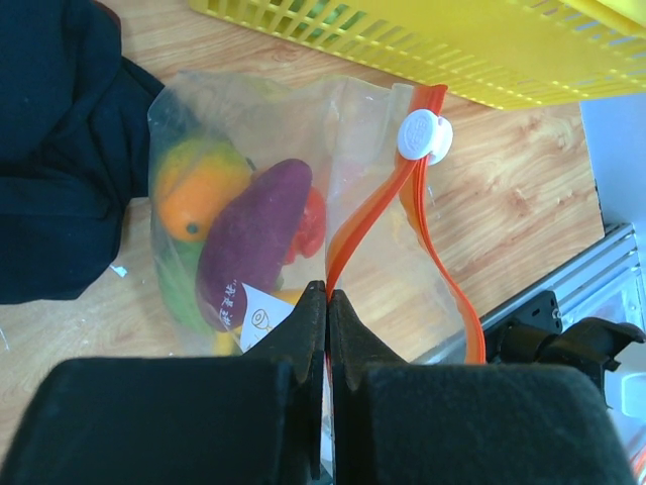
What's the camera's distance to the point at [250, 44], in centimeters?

approximately 35.8 centimeters

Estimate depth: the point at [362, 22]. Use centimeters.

approximately 29.8 centimeters

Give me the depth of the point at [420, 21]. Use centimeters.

approximately 28.2 centimeters

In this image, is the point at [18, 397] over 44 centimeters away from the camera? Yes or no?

no

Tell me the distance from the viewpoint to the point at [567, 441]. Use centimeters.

approximately 3.0 centimeters

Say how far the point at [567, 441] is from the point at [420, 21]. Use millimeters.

approximately 312 millimeters

